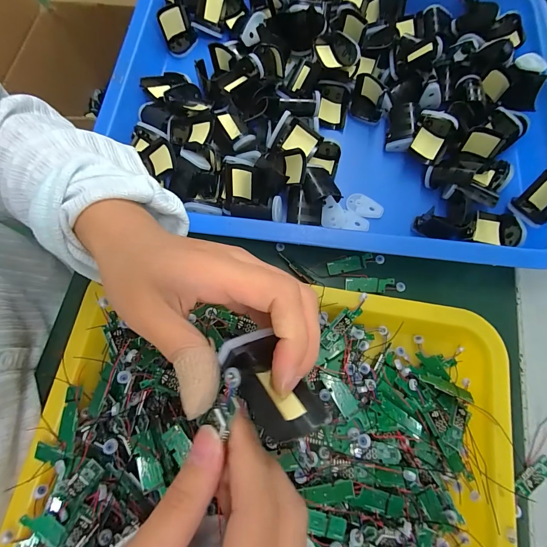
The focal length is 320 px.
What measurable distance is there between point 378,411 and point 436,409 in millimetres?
51

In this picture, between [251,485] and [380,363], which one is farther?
[380,363]

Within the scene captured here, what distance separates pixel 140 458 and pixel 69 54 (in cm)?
116.1

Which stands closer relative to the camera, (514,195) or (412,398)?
(412,398)

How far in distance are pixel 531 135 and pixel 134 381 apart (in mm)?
415

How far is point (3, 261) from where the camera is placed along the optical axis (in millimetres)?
269

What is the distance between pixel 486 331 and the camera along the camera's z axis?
0.805 feet

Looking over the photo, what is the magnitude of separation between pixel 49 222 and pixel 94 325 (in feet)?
0.317

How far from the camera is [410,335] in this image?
0.273 meters

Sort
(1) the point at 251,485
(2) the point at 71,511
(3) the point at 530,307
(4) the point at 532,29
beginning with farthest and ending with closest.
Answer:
(4) the point at 532,29, (3) the point at 530,307, (2) the point at 71,511, (1) the point at 251,485

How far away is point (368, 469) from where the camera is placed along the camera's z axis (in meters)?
0.217

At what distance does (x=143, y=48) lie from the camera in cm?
31.9

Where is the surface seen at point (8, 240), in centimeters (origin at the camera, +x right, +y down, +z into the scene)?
(-20.8, -2.7, 26.1)

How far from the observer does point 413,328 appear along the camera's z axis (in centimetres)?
26.8

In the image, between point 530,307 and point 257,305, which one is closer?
point 257,305

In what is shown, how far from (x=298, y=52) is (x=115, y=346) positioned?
32.5cm

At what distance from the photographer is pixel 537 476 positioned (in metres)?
0.241

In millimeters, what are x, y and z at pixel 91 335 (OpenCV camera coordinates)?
(-139, 46, 257)

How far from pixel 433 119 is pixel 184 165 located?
0.770 ft

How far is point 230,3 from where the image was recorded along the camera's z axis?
35.9 cm

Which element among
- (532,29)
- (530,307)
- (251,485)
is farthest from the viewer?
(532,29)

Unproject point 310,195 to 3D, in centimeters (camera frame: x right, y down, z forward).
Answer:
(3.5, -7.1, 28.3)

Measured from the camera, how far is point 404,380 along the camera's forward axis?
9.88 inches
